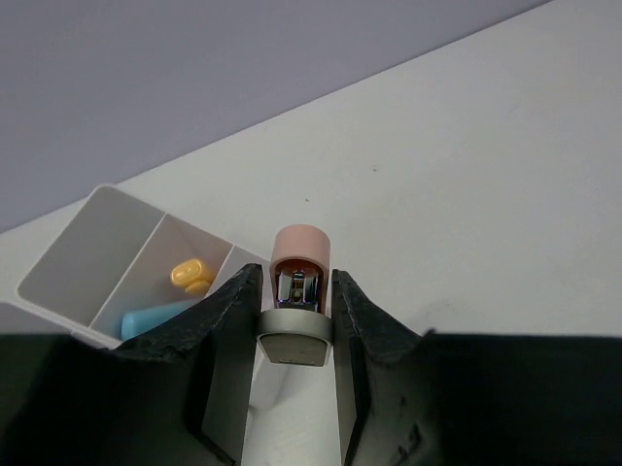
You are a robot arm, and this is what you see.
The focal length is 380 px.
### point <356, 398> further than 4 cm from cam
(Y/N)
Y

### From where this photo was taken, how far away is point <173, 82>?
40.2 cm

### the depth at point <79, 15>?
32.4 cm

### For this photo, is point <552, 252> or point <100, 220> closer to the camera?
point <100, 220>

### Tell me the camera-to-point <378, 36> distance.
46.3 cm

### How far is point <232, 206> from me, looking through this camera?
41.9 cm

